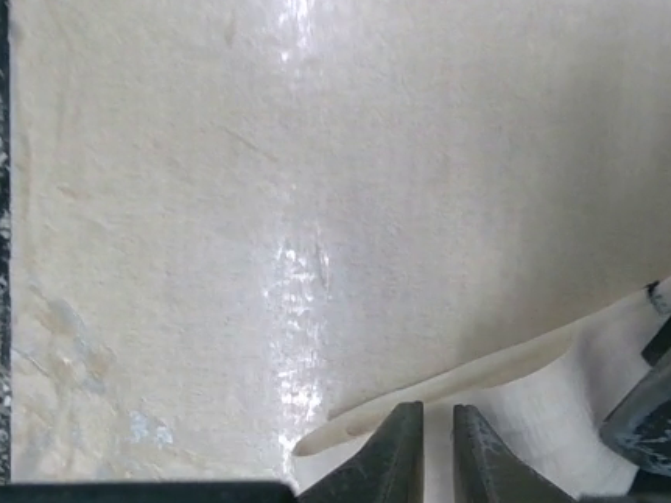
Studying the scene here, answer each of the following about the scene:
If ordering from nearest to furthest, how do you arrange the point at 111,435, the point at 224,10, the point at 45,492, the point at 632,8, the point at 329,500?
1. the point at 45,492
2. the point at 329,500
3. the point at 632,8
4. the point at 224,10
5. the point at 111,435

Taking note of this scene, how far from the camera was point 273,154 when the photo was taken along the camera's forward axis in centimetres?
18.4

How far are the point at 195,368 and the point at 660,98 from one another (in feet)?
0.47

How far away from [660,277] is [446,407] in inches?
2.50

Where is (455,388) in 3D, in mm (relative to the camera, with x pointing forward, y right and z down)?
(174, 31, 36)

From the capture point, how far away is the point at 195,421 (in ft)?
0.65

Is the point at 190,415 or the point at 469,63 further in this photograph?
the point at 190,415

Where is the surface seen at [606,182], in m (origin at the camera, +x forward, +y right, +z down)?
(0.160, 0.067, -0.017)

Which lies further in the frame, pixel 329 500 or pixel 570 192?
pixel 570 192

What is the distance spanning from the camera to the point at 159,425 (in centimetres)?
20.0

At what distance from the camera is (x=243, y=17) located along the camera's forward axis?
0.598ft

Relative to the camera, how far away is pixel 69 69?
0.20 metres

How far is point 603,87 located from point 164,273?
0.415 feet

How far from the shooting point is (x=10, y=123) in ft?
0.67

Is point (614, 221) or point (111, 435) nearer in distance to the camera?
point (614, 221)

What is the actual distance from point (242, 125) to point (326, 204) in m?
0.03

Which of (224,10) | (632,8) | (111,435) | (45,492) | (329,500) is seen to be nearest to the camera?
(45,492)

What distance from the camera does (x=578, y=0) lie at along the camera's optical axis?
0.520 feet

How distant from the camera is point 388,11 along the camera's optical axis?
0.563 feet

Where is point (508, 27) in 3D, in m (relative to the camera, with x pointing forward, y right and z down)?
(0.164, 0.043, -0.056)

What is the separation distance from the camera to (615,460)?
15.7cm

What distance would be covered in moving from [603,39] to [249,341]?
12.1cm

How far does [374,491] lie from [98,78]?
5.82 inches
